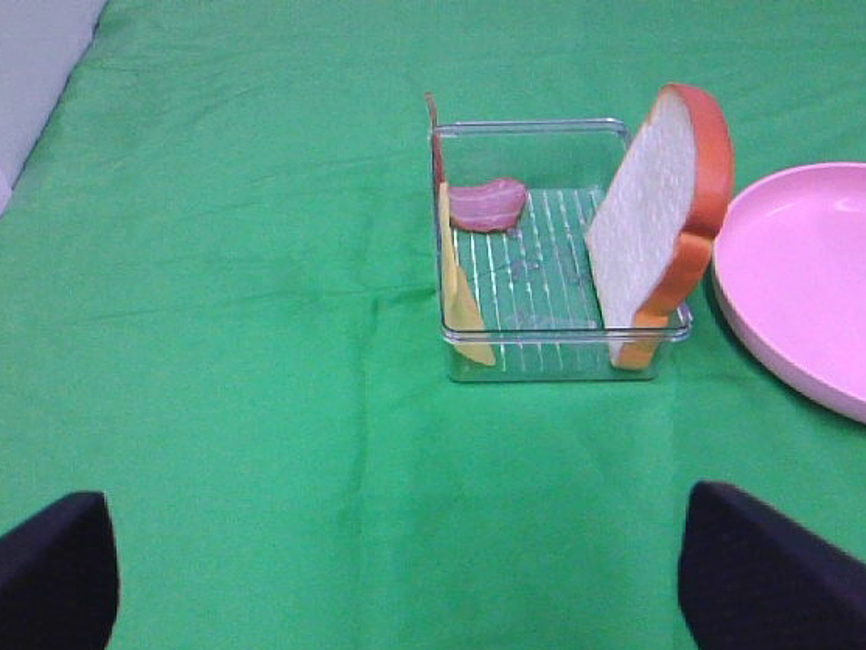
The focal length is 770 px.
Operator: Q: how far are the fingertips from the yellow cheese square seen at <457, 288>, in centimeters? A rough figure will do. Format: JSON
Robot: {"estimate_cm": 31}
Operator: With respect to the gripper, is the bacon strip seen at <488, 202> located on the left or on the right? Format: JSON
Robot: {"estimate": "right"}
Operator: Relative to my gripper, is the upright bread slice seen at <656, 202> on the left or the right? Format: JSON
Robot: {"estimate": "right"}
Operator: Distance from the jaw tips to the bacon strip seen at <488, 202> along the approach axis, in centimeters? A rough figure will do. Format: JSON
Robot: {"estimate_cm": 43}
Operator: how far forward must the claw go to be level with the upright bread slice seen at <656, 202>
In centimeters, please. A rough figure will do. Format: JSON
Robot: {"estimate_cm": 30}
